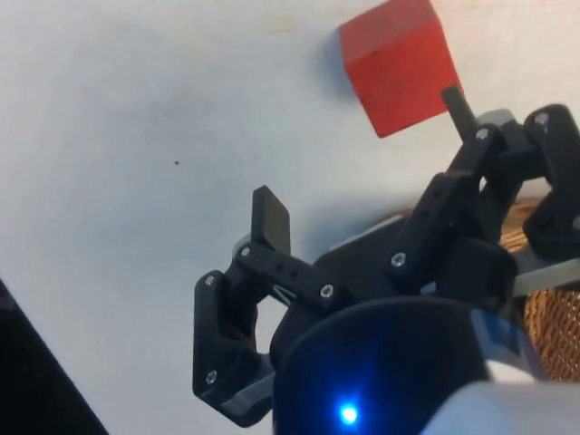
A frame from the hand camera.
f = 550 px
closer to camera (the spot at pixel column 543, row 80 vs the spot at pixel column 33, row 282): the spot at pixel column 543, row 80
depth to the spot at pixel column 565, row 304: 17 inches
sensor-to-spot at pixel column 53, row 168 distance: 15 inches
the spot at pixel column 216, row 418 camera range: 23 inches
measured distance the spot at pixel column 53, row 168 to the spot at pixel column 216, row 418: 13 inches
